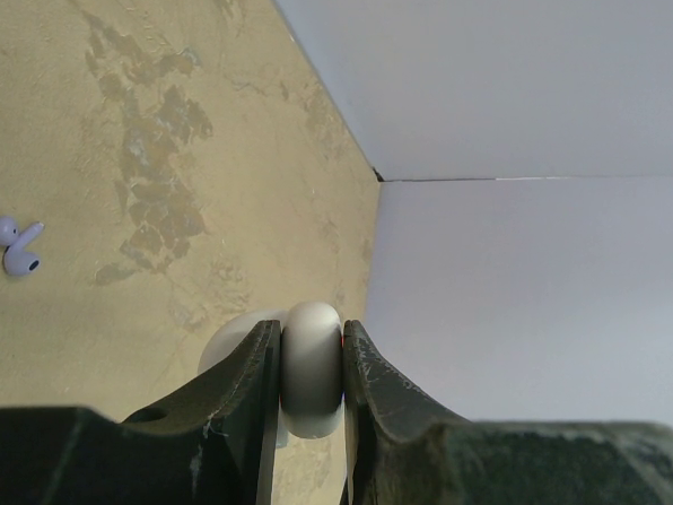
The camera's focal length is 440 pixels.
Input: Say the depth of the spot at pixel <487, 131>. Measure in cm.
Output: 70.7 centimeters
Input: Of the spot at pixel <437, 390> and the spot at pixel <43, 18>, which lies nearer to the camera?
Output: the spot at pixel <43, 18>
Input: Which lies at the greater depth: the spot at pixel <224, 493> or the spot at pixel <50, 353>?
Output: the spot at pixel <50, 353>
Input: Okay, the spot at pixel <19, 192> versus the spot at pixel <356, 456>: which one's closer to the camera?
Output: the spot at pixel <356, 456>
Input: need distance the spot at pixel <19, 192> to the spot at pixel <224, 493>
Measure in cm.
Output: 24.3 centimeters
